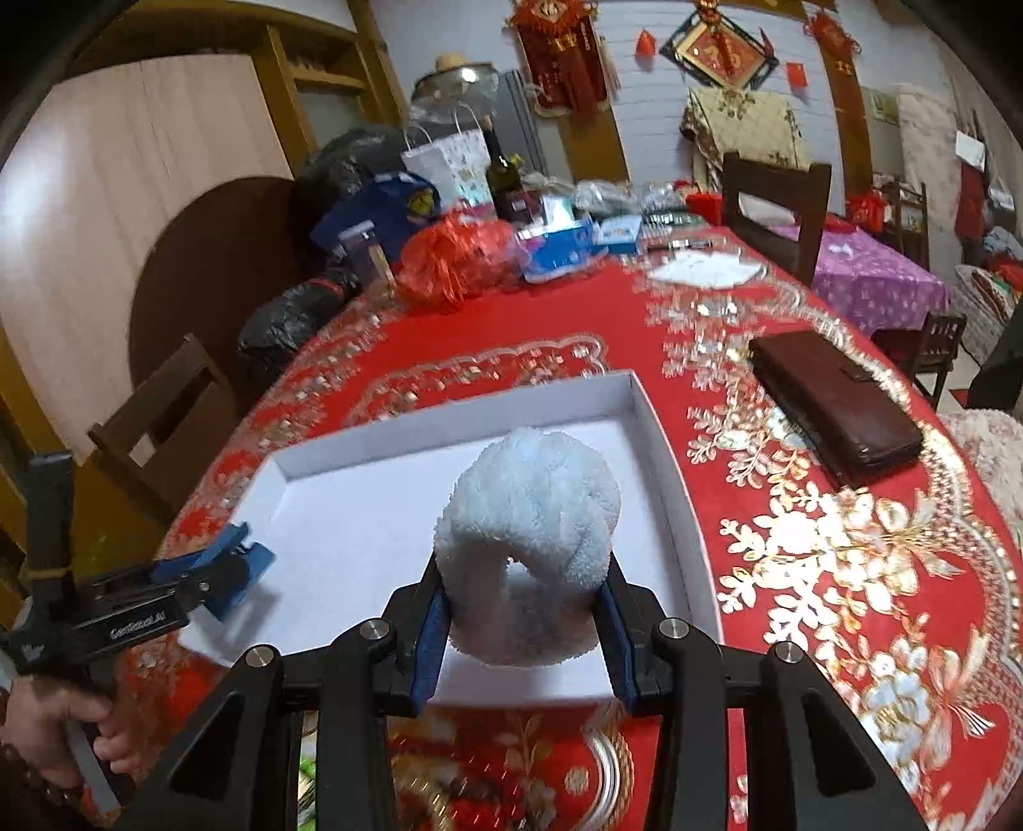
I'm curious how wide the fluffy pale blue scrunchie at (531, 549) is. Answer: About 4.4 centimeters.
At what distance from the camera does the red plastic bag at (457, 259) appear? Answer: Estimated at 56.7 centimeters.
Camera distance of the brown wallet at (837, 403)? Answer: It's about 20.5 centimeters away.
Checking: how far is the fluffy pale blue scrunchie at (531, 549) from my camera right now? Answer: Somewhere near 8.5 centimeters.
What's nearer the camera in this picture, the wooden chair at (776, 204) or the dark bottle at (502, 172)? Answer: Should be the wooden chair.
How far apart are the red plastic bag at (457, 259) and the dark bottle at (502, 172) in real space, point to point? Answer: The distance is about 33.8 centimeters.
